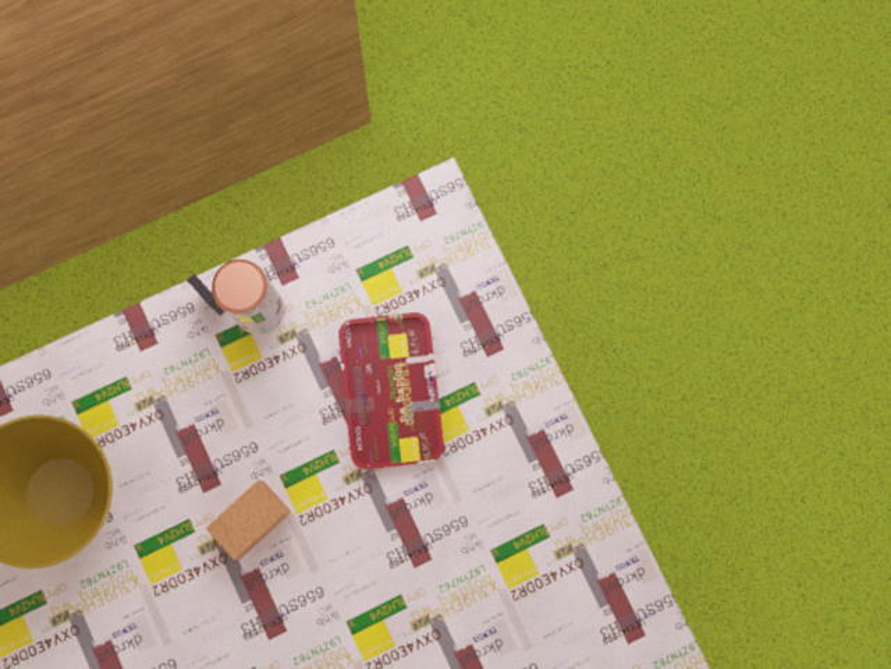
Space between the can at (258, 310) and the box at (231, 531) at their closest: 15.3 centimeters
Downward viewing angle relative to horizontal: 81 deg
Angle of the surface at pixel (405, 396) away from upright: 90 deg
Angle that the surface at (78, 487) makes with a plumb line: 90 deg
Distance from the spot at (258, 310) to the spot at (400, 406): 19.3 centimeters
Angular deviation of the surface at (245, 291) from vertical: 90 deg
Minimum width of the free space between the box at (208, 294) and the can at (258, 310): 0.8 centimeters
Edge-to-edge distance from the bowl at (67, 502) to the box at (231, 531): 9.3 centimeters
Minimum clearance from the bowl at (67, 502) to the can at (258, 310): 17.6 centimeters
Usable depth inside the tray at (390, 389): 0.9 centimeters
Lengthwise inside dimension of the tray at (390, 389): 14.7 centimeters
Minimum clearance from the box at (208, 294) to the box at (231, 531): 18.0 centimeters
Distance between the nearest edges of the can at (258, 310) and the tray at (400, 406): 6.1 centimeters
